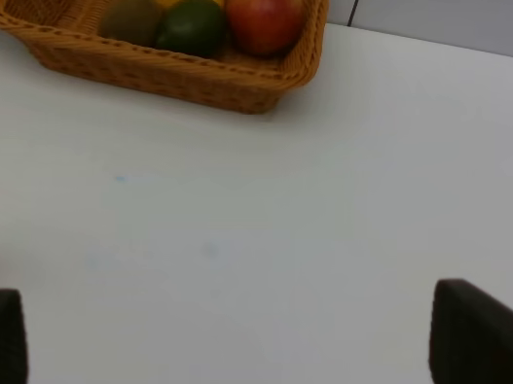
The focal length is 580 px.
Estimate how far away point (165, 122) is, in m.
0.547
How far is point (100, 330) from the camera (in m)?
0.400
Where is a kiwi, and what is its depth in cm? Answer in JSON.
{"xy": [130, 20], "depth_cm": 54.3}
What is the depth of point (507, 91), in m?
0.627
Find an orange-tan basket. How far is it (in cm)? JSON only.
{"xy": [51, 5], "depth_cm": 61.4}
